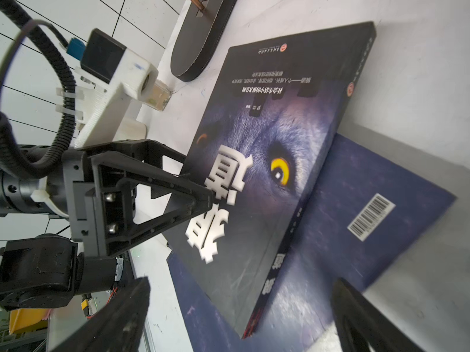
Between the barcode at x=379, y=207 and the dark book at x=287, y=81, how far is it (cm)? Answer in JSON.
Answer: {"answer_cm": 10.4}
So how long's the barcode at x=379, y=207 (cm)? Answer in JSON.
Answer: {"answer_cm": 2.5}
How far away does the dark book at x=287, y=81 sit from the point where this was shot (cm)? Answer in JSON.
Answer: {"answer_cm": 15.3}
